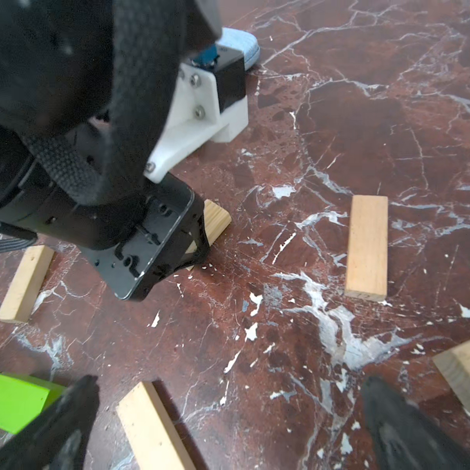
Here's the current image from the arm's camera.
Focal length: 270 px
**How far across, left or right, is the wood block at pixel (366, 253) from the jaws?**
10.2 centimetres to the right

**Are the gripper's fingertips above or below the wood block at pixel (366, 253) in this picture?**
below

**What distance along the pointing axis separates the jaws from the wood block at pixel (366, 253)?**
10.2 centimetres

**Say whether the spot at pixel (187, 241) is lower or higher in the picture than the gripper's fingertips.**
higher

